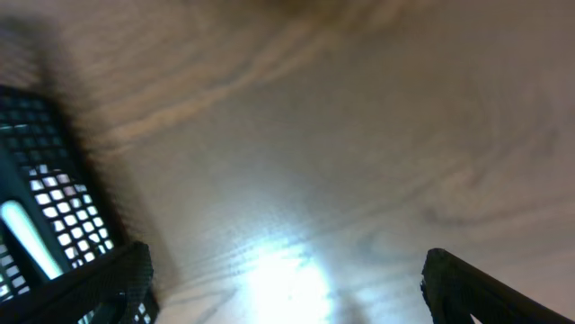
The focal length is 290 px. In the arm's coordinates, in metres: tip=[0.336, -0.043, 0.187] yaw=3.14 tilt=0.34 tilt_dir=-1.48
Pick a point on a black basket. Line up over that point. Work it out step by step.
Black basket: pixel (50, 183)
Where the gripper would land: (292, 177)
Gap right in the image ≈ -0.203 m
Gap up in the image ≈ 0.002 m
Image right, in the arm's axes = (cos(yaw), sin(yaw)) = (cos(3.14), sin(3.14)) = (-1.000, 0.002)
Image up, in the arm's axes = (-sin(yaw), cos(yaw)) = (-0.002, -1.000)
Move = gap right × image right + gap up × image up = -0.203 × (-1.000, 0.002) + 0.002 × (-0.002, -1.000) = (0.203, -0.002) m
Goal = tip + move = (0.336, -0.043) + (0.203, -0.002) = (0.539, -0.045) m
Distance to move = √(0.203² + (-0.002)²) = 0.203 m
Already lined up (within 0.02 m)? 0.203 ≥ 0.02, so no
